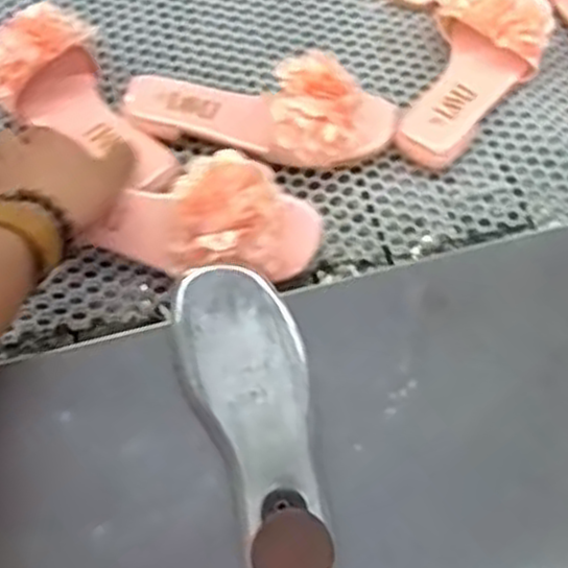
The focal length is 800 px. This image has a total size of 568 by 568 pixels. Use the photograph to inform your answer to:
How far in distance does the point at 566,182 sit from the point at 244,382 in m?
0.347

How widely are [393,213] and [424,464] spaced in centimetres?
22.4

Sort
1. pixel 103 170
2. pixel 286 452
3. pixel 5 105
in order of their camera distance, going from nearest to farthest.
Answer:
pixel 286 452, pixel 103 170, pixel 5 105

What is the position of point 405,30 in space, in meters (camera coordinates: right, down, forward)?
(0.121, -0.251, 0.782)

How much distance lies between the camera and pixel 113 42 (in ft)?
2.568

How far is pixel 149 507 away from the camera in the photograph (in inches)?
21.74

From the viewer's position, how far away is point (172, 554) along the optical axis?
543 millimetres

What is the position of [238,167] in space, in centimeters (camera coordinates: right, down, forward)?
(-3.5, -8.9, 61.4)

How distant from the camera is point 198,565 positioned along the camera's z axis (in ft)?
1.776

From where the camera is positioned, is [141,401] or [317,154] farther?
[317,154]

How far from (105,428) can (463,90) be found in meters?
0.422

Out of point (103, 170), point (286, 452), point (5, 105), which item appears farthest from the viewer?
point (5, 105)

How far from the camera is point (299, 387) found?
1.843ft

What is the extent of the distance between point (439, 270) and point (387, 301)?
45mm

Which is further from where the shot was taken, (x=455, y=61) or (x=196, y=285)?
(x=455, y=61)

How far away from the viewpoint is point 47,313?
64.7 cm

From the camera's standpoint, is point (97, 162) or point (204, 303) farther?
point (97, 162)

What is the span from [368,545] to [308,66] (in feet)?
1.276

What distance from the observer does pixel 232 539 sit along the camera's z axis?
0.544 metres

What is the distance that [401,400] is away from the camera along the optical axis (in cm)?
57.8

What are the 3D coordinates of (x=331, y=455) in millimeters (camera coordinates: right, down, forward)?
(34, 120, 567)

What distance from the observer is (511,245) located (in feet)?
1.970

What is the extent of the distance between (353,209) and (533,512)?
0.925ft
